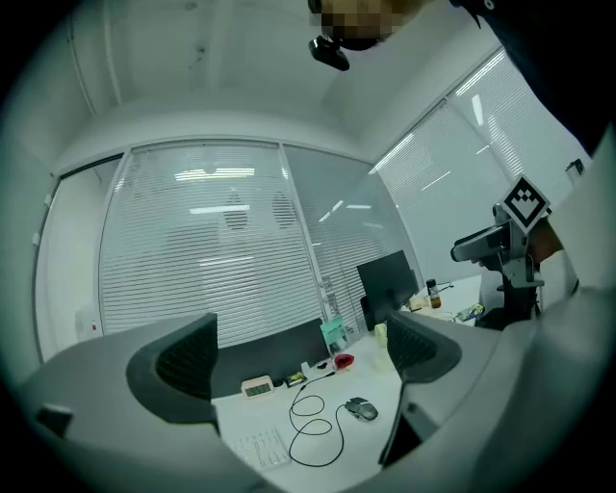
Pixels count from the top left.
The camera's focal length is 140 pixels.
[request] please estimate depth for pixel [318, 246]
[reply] about 100.9 centimetres
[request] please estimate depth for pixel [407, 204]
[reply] about 155.8 centimetres
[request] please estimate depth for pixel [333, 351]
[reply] about 72.6 centimetres
